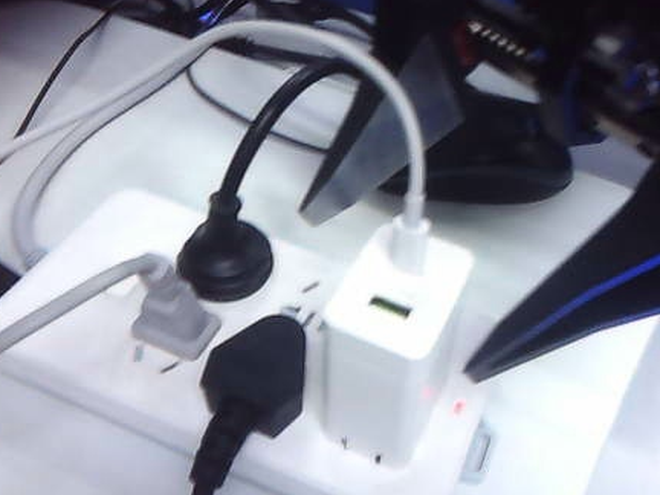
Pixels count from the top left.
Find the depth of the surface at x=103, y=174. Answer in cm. about 37 cm
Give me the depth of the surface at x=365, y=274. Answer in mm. about 210 mm
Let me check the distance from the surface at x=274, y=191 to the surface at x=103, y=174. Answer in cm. about 9 cm
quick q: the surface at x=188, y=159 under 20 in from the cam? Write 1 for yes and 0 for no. 1
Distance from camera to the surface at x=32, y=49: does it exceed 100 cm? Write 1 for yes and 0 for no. 0
